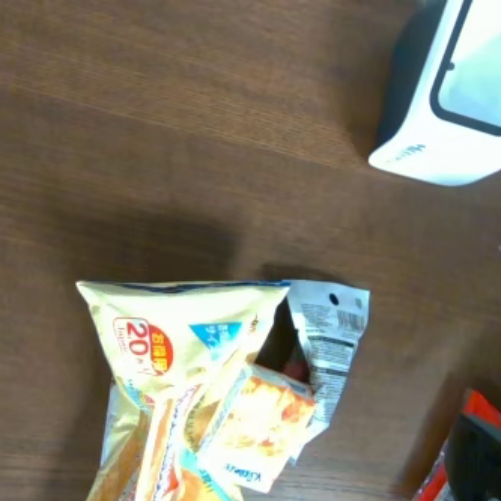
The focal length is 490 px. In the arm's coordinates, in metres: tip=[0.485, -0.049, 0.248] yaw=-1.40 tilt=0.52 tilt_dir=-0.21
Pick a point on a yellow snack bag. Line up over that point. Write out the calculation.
Yellow snack bag: at (184, 330)
Spot straight below the gripper: (140, 339)
Offset right in the image ≈ 0.025 m
Offset up in the image ≈ 0.005 m
Image right, in the arm's axes = (cos(yaw), sin(yaw)) = (cos(-1.40), sin(-1.40)) = (0.170, -0.985)
Image up, in the arm's axes = (-sin(yaw), cos(yaw)) = (0.985, 0.170)
Move = offset right × image right + offset up × image up = 0.025 × (0.170, -0.985) + 0.005 × (0.985, 0.170) = (0.009, -0.024) m
Goal = tip + move = (0.485, -0.049) + (0.009, -0.024) = (0.494, -0.073) m
Length of the move = √(0.009² + (-0.024)²) = 0.026 m
Lined up before moving (within 0.02 m)? 0.026 ≥ 0.02, so no
